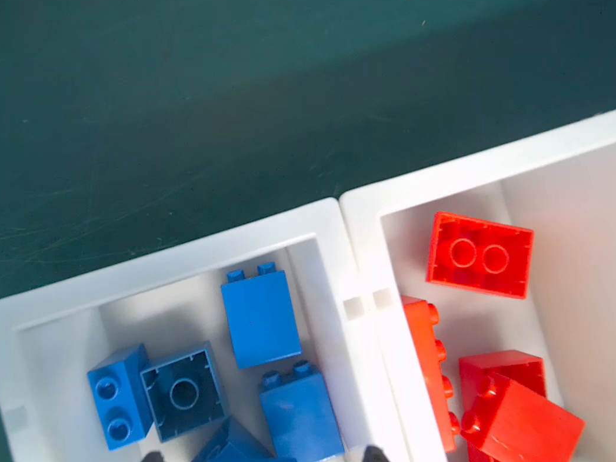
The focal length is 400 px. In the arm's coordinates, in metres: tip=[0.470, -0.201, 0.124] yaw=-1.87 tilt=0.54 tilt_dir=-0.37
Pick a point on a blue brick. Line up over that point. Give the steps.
Blue brick: at (294, 396)
Going straight down, the gripper lands at: (249, 352)
Gap right in the image ≈ 0.022 m
Gap up in the image ≈ -0.019 m
Image right, in the arm's axes = (cos(yaw), sin(yaw)) = (cos(-1.87), sin(-1.87)) = (-0.295, -0.956)
Image up, in the arm's axes = (-sin(yaw), cos(yaw)) = (0.956, -0.295)
Move = gap right × image right + gap up × image up = 0.022 × (-0.295, -0.956) + (-0.019) × (0.956, -0.295) = (-0.025, -0.015) m
Target = tip + move = (0.470, -0.201) + (-0.025, -0.015) = (0.445, -0.216) m
Distance to move = √((-0.025)² + (-0.015)²) = 0.029 m
Already lined up (within 0.02 m)? 0.029 ≥ 0.02, so no
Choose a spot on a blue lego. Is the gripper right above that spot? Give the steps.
Blue lego: at (259, 302)
Going straight down, the gripper lands at: (249, 352)
Gap right in the image ≈ 0.005 m
Gap up in the image ≈ 0.022 m
Image right, in the arm's axes = (cos(yaw), sin(yaw)) = (cos(-1.87), sin(-1.87)) = (-0.295, -0.956)
Image up, in the arm's axes = (-sin(yaw), cos(yaw)) = (0.956, -0.295)
Move = gap right × image right + gap up × image up = 0.005 × (-0.295, -0.956) + 0.022 × (0.956, -0.295) = (0.020, -0.011) m
Target = tip + move = (0.470, -0.201) + (0.020, -0.011) = (0.490, -0.212) m
Distance to move = √(0.020² + (-0.011)²) = 0.023 m
Lined up (within 0.02 m)? 0.023 ≥ 0.02, so no
